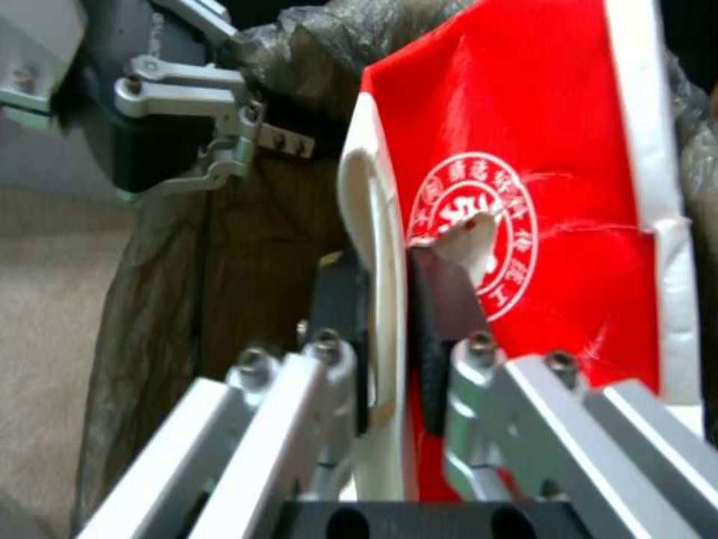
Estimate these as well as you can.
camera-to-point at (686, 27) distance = 0.456 m
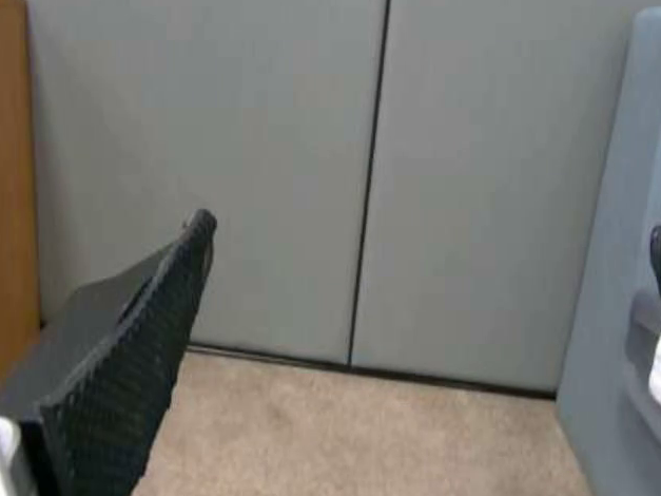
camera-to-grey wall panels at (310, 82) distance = 0.850 m
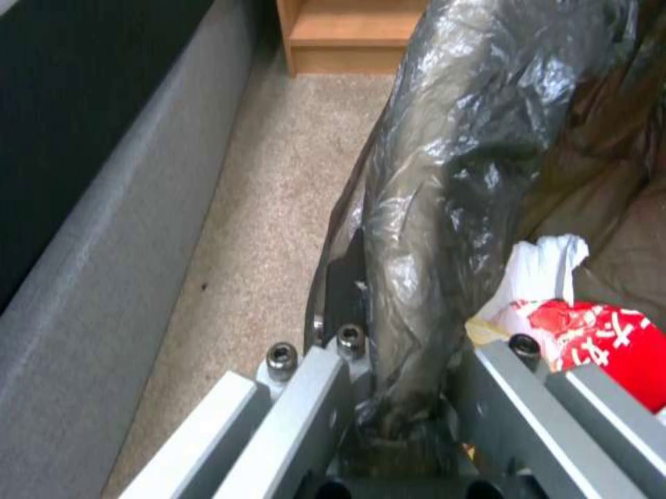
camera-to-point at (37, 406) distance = 0.316 m
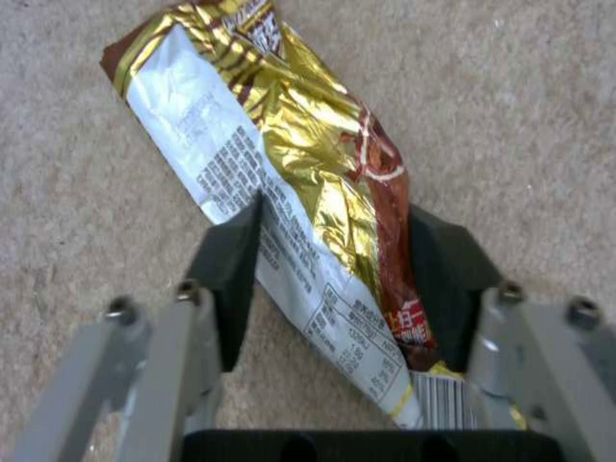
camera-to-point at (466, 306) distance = 0.080 m
